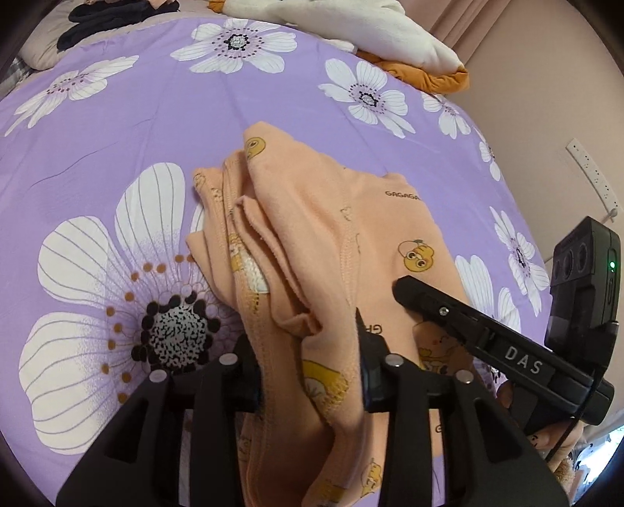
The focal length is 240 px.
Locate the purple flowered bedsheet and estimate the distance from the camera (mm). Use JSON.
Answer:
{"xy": [155, 129], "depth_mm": 168}

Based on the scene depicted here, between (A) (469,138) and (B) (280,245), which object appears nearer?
(B) (280,245)

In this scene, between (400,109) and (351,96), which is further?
(400,109)

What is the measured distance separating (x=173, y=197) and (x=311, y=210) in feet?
0.34

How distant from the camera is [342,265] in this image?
0.10 m

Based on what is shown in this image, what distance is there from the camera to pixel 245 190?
12.6 centimetres

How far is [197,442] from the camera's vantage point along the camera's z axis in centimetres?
4.1

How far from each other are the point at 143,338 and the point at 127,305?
2.1 cm

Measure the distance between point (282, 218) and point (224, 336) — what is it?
2.73 inches

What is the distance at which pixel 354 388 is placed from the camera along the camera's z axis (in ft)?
0.22

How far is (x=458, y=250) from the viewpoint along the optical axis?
0.824 feet

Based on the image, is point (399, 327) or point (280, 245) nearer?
point (280, 245)

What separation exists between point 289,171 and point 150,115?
0.649ft

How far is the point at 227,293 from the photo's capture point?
0.11 m

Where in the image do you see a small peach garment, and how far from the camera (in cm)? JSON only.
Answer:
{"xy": [335, 233], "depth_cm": 11.0}

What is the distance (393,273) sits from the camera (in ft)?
0.49

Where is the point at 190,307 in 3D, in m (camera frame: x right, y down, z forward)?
(-0.065, 0.028, 0.114)

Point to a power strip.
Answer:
(592, 171)

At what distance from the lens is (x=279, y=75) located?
0.33 metres

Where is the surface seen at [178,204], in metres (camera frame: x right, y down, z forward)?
(-0.091, -0.035, 0.142)
